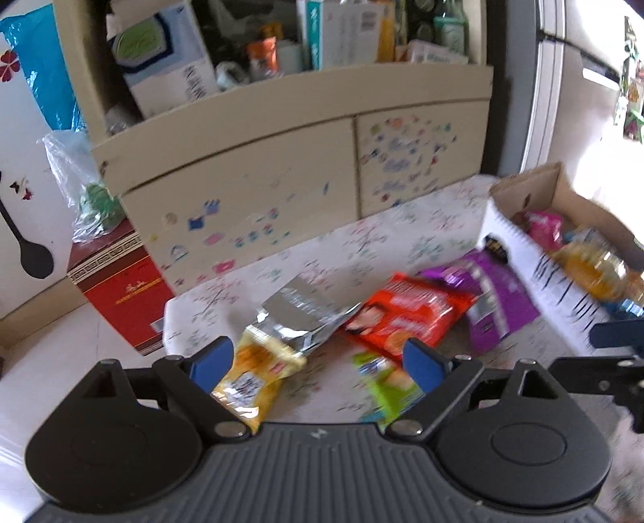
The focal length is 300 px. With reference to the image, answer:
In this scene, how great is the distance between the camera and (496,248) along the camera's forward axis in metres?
0.291

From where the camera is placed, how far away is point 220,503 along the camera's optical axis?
3.8 cm

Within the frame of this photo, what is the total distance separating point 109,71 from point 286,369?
1.154ft

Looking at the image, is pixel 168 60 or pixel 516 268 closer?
pixel 168 60

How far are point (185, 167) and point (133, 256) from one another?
0.298m

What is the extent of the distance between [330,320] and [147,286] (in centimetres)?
42.7

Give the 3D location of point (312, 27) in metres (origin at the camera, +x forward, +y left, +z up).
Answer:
(0.234, 0.005, 0.250)

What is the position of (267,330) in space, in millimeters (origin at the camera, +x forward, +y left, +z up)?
(276, 47, -57)

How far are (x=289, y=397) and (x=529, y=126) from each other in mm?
565

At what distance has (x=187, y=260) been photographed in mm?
328

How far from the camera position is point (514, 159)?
0.455 metres

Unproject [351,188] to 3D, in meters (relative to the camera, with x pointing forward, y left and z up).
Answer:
(0.368, -0.043, 0.103)

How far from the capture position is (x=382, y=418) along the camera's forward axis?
214 mm

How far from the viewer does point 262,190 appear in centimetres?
31.6

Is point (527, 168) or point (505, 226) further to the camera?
point (527, 168)

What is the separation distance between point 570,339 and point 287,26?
0.463 m

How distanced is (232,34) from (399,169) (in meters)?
0.282

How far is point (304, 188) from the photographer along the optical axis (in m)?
0.339

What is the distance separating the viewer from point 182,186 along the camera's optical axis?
271mm

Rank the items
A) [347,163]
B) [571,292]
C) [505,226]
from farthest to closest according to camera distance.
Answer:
1. [347,163]
2. [505,226]
3. [571,292]

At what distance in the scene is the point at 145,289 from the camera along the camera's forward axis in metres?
0.516

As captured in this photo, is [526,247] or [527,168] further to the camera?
[527,168]

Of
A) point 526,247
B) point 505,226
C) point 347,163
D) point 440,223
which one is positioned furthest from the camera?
point 440,223
